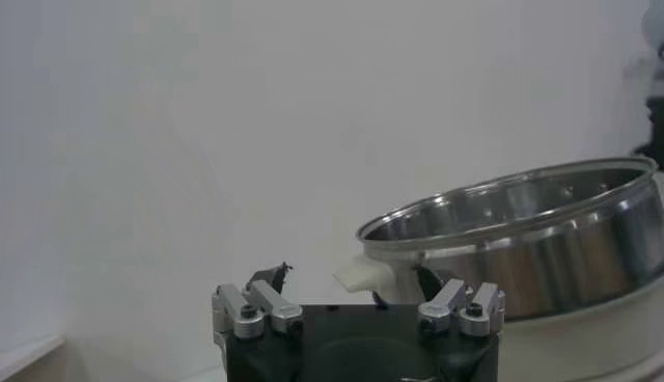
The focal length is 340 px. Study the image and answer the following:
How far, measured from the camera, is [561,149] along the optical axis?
755mm

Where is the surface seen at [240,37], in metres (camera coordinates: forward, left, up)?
(0.657, 0.181, 0.298)

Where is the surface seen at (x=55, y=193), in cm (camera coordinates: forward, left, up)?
(63.7, 52.5, -0.2)

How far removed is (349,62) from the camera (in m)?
0.686

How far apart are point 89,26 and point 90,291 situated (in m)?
0.499

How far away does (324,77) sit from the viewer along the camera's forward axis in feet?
2.243

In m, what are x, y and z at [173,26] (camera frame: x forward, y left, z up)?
(0.640, 0.303, 0.313)

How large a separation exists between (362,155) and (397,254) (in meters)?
0.423

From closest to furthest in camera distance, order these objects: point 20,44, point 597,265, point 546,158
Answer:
point 597,265
point 20,44
point 546,158

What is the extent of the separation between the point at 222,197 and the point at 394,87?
0.414 metres

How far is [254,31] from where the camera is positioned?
0.660 metres

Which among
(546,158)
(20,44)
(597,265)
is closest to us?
(597,265)

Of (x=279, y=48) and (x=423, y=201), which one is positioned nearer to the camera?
(x=423, y=201)

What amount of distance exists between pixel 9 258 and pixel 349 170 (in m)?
0.667

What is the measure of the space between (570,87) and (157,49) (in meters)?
0.860

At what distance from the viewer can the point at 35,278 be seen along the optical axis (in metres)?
0.646

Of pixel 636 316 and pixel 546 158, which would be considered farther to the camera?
pixel 546 158

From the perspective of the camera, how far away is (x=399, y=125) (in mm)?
708

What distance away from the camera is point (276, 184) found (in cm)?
69.1

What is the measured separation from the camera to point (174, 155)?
661 mm

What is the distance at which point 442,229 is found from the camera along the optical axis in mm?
483

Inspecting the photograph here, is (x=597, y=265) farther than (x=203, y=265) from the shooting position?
No

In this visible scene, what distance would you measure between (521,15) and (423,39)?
0.221 metres
